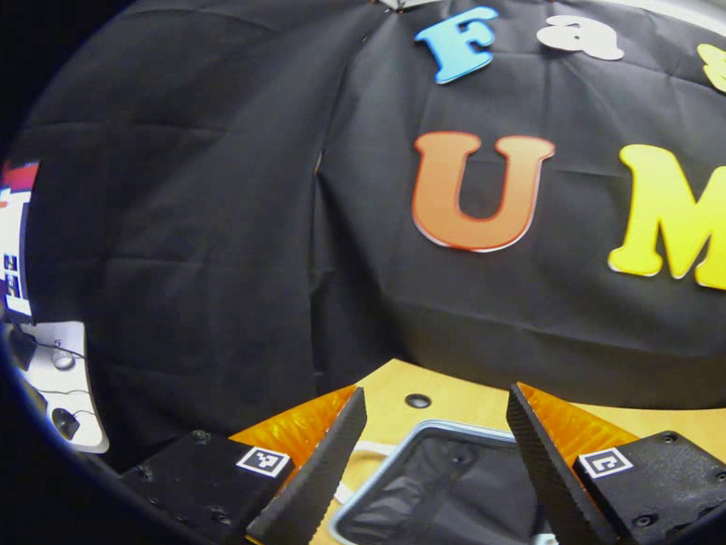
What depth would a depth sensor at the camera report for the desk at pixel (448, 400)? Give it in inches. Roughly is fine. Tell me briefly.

Looks like 20 in.

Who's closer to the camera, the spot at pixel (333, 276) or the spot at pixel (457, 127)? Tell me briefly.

That's the spot at pixel (457, 127).

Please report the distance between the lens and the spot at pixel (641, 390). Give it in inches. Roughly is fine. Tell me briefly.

It's 14 in away.

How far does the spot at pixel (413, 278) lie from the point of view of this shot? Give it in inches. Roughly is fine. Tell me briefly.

The spot at pixel (413, 278) sits about 25 in away.

